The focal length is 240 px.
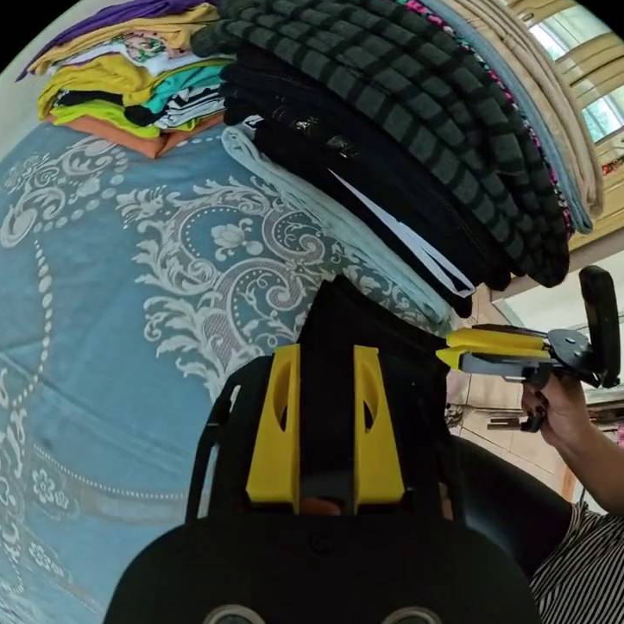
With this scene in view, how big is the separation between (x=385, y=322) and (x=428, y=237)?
0.532 feet

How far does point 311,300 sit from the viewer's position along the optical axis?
399mm

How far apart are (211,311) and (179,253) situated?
124 mm

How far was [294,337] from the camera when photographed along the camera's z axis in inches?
14.39

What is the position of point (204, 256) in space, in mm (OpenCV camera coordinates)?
(-175, -95, 378)

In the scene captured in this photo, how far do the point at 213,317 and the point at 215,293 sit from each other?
39 millimetres

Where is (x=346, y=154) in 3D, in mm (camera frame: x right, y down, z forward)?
(47, -232, 321)

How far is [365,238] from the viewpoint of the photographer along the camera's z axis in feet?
1.405

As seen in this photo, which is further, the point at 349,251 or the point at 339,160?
the point at 349,251

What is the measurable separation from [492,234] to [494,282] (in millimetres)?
118

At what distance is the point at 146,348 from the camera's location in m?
0.310

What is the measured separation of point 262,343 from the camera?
34.6cm

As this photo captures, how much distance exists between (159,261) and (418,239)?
0.425 m

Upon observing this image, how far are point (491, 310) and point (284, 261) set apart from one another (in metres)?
2.462

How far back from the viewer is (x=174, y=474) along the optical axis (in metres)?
0.266

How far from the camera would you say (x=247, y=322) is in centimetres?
35.0

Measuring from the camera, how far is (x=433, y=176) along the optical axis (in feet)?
0.915

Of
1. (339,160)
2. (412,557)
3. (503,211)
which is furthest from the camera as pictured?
(339,160)

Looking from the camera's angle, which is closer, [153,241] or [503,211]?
[503,211]

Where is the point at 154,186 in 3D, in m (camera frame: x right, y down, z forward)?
(-0.300, -0.253, 0.387)

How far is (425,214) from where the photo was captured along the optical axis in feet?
1.118

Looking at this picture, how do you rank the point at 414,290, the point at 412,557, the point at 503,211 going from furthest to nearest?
the point at 414,290
the point at 503,211
the point at 412,557

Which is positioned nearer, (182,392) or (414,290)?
(182,392)
